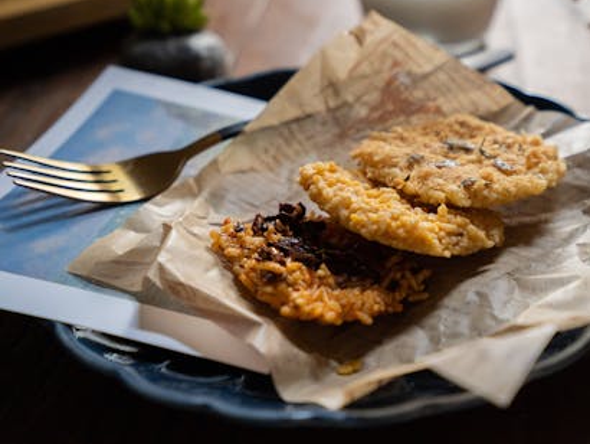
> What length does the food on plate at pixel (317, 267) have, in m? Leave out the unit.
0.075
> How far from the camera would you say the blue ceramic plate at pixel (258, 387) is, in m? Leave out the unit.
0.407
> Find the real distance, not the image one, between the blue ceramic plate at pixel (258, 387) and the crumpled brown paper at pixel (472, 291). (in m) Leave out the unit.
0.084
